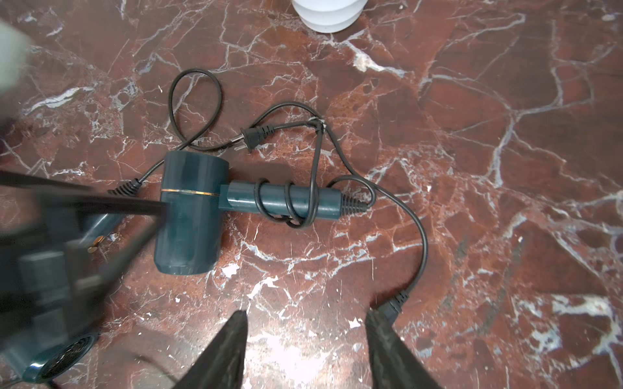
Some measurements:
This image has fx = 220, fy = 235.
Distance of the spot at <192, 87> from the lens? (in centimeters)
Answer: 30.4 centimeters
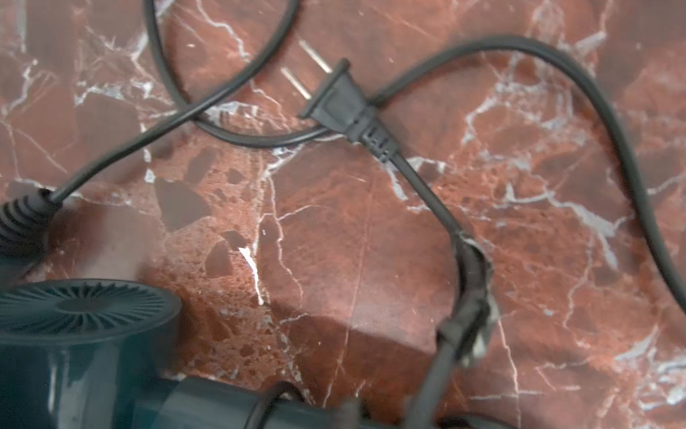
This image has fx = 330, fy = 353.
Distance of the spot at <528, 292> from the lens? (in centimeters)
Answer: 12.7 centimeters
